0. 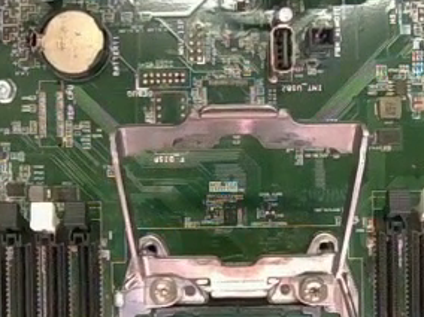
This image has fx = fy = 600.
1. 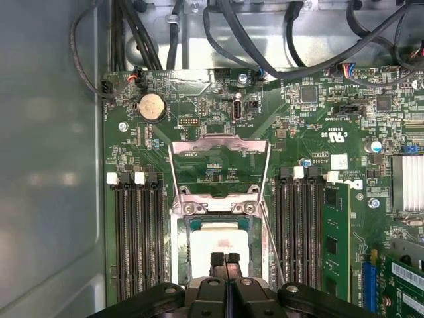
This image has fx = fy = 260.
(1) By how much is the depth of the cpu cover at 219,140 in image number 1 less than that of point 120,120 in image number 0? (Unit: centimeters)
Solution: 3.8 centimetres.
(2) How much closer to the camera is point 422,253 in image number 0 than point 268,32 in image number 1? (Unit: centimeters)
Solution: 3.5 centimetres.
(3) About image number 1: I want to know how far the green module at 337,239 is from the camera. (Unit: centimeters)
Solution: 17.9 centimetres.
